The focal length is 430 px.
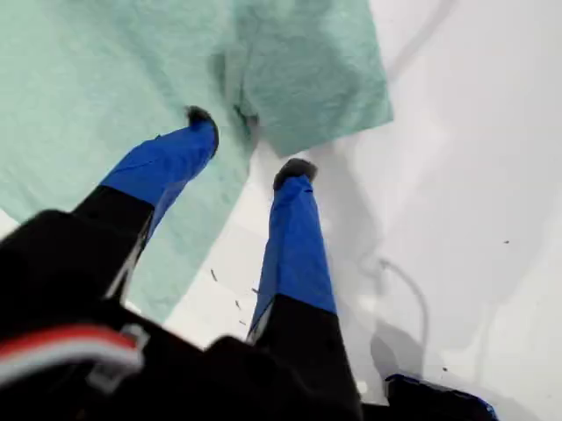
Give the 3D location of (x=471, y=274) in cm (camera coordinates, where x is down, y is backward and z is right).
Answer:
(4.0, -27.0, 12.0)

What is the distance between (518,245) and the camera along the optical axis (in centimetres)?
25.2

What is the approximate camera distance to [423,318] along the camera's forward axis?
29.7cm

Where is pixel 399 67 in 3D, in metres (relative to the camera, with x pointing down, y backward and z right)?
(-0.075, -0.227, 0.063)

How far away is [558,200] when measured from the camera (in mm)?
234

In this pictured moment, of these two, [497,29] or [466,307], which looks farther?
[466,307]

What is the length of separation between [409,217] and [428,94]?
76 mm

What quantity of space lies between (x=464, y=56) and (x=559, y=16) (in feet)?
0.14

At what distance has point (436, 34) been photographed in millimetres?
214

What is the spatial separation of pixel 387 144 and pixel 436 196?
0.140 feet

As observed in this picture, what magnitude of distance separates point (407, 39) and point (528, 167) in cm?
9.4

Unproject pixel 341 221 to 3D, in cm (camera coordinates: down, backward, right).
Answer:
(0.7, -28.2, 4.1)

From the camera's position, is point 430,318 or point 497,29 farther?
point 430,318

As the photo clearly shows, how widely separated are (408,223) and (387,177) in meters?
0.03

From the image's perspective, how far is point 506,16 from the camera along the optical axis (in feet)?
0.66

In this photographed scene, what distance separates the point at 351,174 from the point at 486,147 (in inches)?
2.95

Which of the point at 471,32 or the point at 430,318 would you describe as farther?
the point at 430,318

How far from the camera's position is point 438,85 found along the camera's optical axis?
0.23 meters

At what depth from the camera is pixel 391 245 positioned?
27.8 centimetres

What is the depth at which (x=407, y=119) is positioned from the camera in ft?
0.79

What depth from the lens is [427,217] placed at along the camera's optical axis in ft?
0.86
